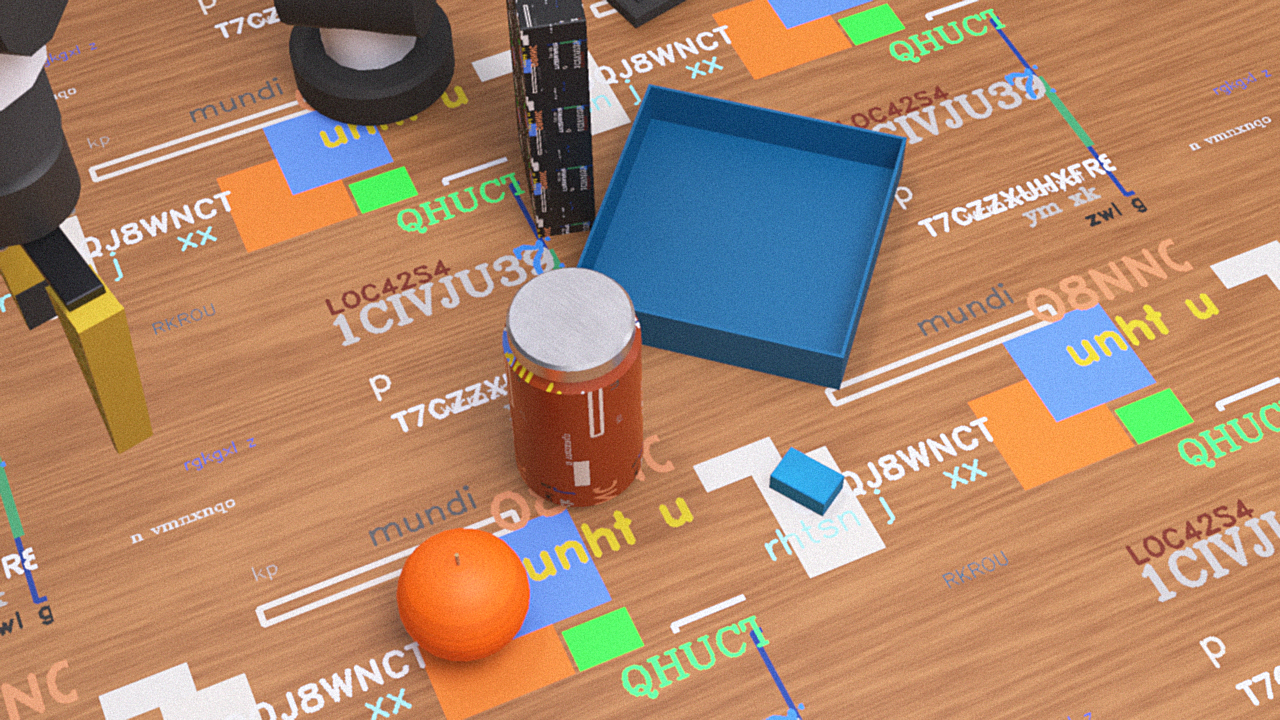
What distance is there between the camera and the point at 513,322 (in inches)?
44.14

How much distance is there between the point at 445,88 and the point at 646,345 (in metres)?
0.263

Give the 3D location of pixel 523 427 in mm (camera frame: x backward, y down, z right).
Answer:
(-1168, 39, -68)

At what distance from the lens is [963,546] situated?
1.203 meters

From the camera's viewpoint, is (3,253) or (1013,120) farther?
(1013,120)

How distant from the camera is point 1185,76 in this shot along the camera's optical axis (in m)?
1.423

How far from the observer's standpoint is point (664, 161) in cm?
137.9

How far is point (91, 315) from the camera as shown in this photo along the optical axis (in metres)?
0.802

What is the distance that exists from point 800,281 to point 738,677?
0.290 m

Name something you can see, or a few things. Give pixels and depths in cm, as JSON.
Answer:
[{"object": "box", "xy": [554, 111], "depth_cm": 124.6}, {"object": "jar", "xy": [574, 386], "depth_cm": 111.6}]

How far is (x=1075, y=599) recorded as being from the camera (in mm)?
1181

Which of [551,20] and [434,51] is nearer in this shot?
[551,20]

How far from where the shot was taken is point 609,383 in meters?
1.120

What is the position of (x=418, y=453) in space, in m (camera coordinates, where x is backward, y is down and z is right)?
(-1.246, 0.058, -0.138)

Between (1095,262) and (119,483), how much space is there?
0.646 meters

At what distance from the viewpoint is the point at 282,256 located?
1338 millimetres

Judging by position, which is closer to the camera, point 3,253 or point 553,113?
point 3,253

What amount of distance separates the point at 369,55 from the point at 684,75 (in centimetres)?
22.4
